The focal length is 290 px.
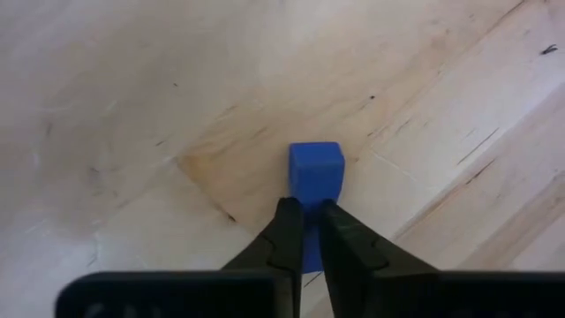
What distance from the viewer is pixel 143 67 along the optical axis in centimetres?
8.6

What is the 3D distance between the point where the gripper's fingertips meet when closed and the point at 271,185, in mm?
19

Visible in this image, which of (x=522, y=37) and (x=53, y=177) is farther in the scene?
(x=522, y=37)

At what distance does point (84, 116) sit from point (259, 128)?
54 millimetres

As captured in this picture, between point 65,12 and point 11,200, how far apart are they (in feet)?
0.193

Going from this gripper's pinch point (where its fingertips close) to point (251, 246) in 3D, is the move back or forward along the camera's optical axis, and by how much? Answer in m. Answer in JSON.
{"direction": "back", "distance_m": 0.042}

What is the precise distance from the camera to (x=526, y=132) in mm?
131

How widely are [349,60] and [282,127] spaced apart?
33 mm

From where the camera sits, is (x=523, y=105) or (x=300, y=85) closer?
(x=300, y=85)

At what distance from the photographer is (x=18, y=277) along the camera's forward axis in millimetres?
95

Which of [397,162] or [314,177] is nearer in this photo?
[314,177]

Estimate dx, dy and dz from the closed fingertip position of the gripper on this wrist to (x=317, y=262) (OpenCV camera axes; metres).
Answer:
(0.003, 0.021, 0.004)

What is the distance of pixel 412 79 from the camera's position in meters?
0.108

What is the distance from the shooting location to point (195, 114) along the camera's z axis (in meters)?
0.094

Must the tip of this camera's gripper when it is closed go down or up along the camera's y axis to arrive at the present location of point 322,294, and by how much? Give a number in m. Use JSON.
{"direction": "down", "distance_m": 0.041}

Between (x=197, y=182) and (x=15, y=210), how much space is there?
0.183ft

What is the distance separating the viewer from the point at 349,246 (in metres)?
0.067

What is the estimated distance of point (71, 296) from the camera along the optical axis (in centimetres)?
3.5

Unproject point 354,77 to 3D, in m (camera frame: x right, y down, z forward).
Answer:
(0.025, -0.030, 0.103)

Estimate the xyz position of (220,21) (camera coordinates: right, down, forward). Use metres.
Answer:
(-0.020, -0.043, 0.087)

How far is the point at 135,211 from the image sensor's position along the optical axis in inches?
3.86

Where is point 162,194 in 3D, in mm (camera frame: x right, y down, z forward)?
(-42, 11, 98)

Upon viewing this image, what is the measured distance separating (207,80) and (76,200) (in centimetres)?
5.8

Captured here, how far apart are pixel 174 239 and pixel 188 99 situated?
5.1cm

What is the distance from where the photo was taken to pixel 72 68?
0.267 feet
